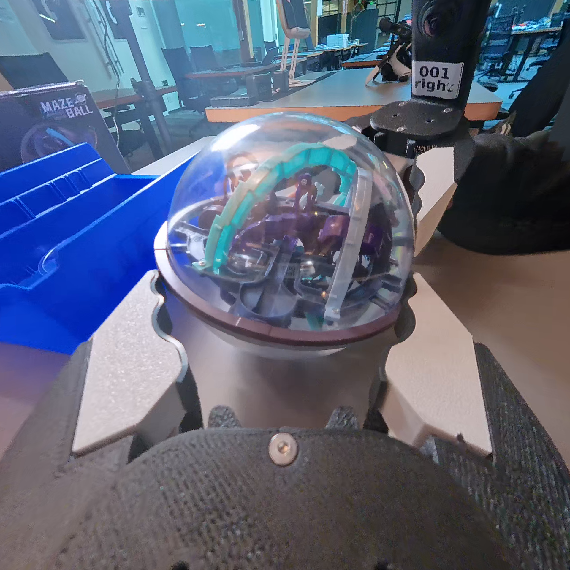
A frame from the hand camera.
Prompt: From the spot at pixel <513, 95>, how far is the spot at pixel <397, 58>? I need it in meters.
Response: 4.76

Prompt: Would you say the spot at pixel <397, 58> or the spot at pixel <256, 4> is farther from the camera?
Response: spot at pixel <256, 4>

Prompt: between the spot at pixel <494, 38> and the spot at pixel <418, 369> which is further from camera
Response: spot at pixel <494, 38>

Prompt: the spot at pixel <154, 23> further from lens than the spot at pixel <513, 95>
Response: yep

Prompt: depth from camera for the spot at pixel <104, 56>
I need it in meters.
Response: 3.76

